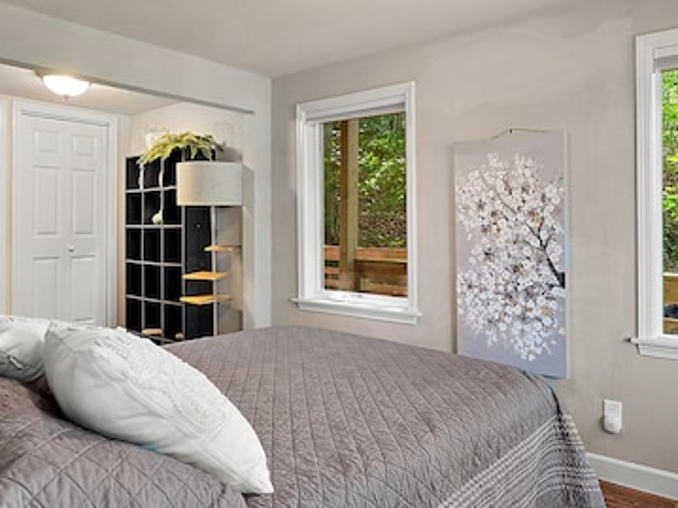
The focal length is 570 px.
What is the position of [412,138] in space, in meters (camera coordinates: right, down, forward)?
(0.47, -0.73, 3.54)

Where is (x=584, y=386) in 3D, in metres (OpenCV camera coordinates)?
(1.27, 0.68, 2.96)

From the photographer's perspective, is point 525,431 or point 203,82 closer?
point 525,431

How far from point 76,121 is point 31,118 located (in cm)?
44

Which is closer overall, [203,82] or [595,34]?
[595,34]

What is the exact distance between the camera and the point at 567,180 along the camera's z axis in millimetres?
2910

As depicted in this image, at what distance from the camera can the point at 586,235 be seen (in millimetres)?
2883

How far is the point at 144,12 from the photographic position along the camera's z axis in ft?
9.73

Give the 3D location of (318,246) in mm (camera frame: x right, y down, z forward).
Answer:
(-155, -63, 4264)

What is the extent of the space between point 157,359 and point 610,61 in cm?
258

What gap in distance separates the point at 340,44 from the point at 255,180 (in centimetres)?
130

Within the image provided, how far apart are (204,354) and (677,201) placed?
7.75ft

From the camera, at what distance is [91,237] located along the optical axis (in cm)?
554

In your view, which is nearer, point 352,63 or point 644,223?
point 644,223

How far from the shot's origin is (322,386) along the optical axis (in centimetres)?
204

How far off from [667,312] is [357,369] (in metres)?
1.63

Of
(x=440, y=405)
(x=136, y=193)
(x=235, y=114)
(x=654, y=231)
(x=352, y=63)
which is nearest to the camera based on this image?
(x=440, y=405)

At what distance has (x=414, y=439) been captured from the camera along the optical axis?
1588mm

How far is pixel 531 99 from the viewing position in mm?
3041

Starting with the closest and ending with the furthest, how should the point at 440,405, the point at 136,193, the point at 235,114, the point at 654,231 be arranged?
the point at 440,405 < the point at 654,231 < the point at 235,114 < the point at 136,193

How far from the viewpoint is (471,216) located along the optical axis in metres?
3.26

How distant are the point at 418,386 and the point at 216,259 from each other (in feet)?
9.93

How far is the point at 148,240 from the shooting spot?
5.45 meters
